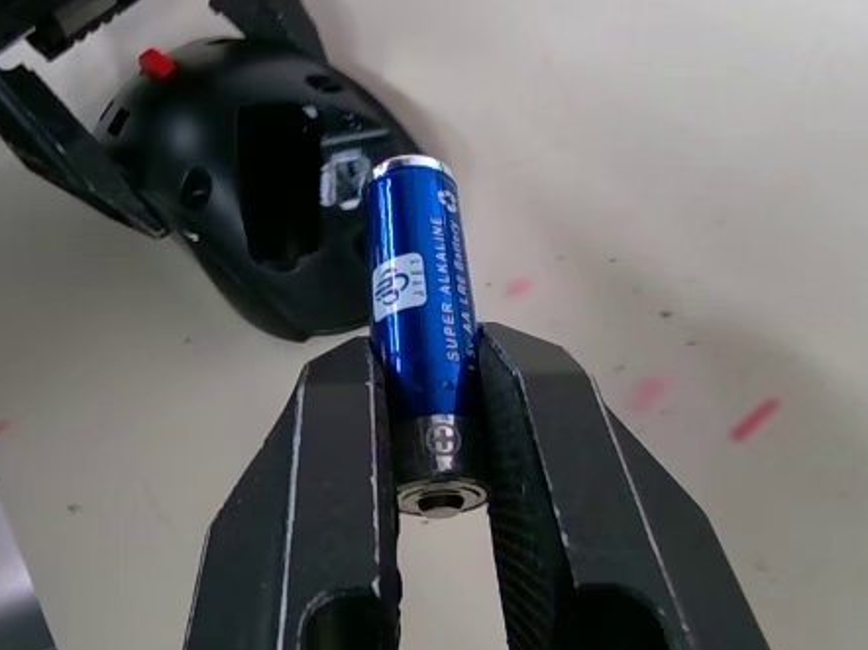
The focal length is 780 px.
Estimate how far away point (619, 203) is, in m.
0.174
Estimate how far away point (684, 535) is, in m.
0.063
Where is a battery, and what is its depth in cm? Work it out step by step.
Location: (417, 254)
Opposite edges: (371, 339), (475, 333)
Span in pixels = sqrt((475 - 371)^2 + (339 - 333)^2) = 104 px
Actual span ≈ 1.3 cm
Depth = focal length * actual span / span in pixels = 780 * 1.3 / 104 = 9.8 cm
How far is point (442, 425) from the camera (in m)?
0.087
